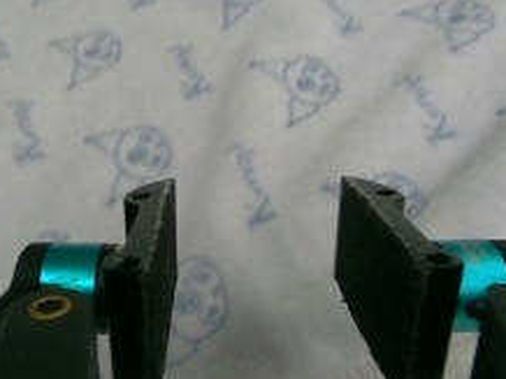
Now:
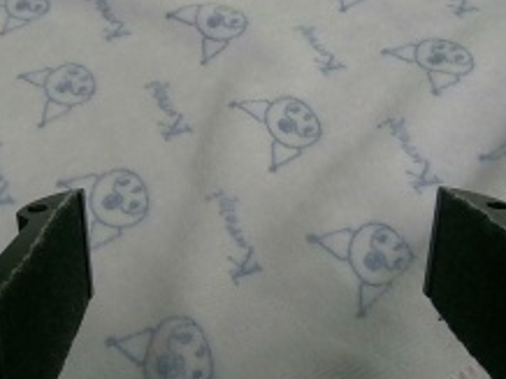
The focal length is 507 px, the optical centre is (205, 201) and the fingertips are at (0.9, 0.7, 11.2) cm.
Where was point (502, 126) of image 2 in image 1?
out of view
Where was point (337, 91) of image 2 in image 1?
[356, 51]
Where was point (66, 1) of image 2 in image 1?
out of view
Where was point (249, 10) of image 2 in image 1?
out of view
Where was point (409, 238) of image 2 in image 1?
[422, 187]
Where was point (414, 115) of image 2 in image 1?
[431, 72]
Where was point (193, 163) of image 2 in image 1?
[213, 120]
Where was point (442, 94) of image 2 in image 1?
[460, 51]
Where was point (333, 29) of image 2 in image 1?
out of view
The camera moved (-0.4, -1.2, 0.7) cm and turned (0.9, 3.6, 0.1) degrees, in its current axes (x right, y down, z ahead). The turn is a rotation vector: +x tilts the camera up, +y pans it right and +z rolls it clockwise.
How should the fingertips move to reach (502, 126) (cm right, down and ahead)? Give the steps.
Match in image 1: out of view, so can't triangulate
Depth ≈ 16.0 cm
Right of the camera = (x - centre x) × depth / focal length = (502 - 205) × 16.0 / 507 = 9.4 cm
Down from the camera = (y - centre y) × depth / focal length = (126 - 201) × 16.0 / 507 = -2.4 cm
Offset = (right, down, depth) - fingertips = (9.4, -2.4, 16.0) - (0.9, 0.7, 11.2) = (8.5, -3.1, 4.8) cm
Between the fingers? no
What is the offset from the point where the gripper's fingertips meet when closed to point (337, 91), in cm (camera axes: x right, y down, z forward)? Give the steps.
Match in image 1: (356, 51)
Lens distortion: small
With the camera's turn undone = (356, 51) rotated by (-0.9, -3.6, -0.1) degrees = (321, 62)
Shift in y = 62 - 91 = -29 px
Pixels from centre = 62 - 201 = -139 px
Depth = (focal length × move down - pixels from centre × move ahead) / shift = (507 × (-1.2) - (-139) × 0.7) / (-29) = (-608.4 - (-97.3)) / (-29) = -511.1 / (-29) = 17.6 cm
Right of the camera = (x - centre x) × depth / focal length = (337 - 205) × 17.6 / 507 = 4.6 cm
Down from the camera = (y - centre y) × depth / focal length = (91 - 201) × 17.6 / 507 = -3.8 cm
Offset = (right, down, depth) - fingertips = (4.6, -3.8, 17.6) - (0.9, 0.7, 11.2) = (3.7, -4.5, 6.4) cm
Between the fingers? no
